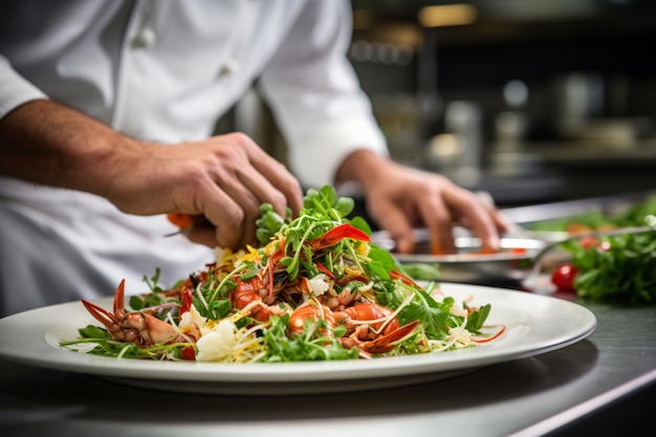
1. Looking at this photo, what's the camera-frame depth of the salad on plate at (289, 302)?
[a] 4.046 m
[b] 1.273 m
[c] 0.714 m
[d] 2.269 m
c
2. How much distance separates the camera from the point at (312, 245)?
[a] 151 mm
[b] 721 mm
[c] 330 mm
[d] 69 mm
b
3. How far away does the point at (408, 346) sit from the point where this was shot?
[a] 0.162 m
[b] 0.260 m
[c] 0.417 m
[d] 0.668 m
d
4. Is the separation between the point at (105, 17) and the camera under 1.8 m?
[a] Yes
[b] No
a
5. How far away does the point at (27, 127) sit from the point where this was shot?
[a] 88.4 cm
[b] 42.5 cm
a
